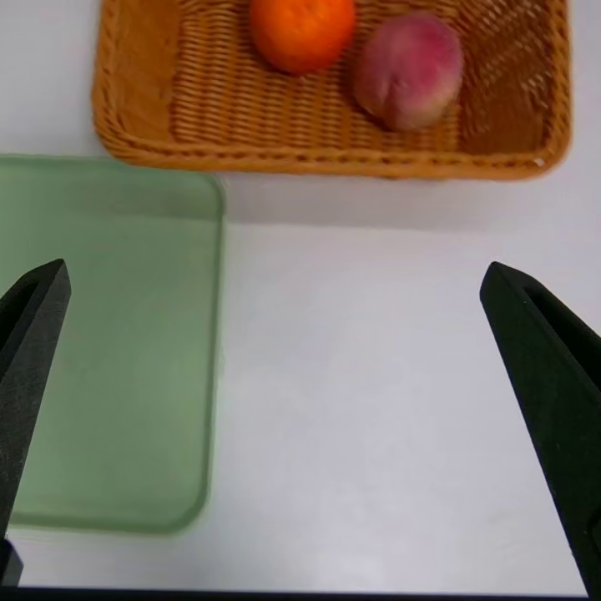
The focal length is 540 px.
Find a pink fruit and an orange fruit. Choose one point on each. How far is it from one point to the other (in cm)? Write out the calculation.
Pink fruit: at (409, 72), depth: about 36.5 cm
Orange fruit: at (301, 27), depth: about 35.0 cm
Difference across the image: about 7.8 cm
Depth difference = 36.5 - 35.0 = 1.5 cm
Total distance = sqrt(difference across the image^2 + depth difference^2) = sqrt(7.8^2 + 1.5^2) = 7.9 cm
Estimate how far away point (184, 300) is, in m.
0.400
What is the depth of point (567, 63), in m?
0.329
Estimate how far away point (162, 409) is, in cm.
38.7
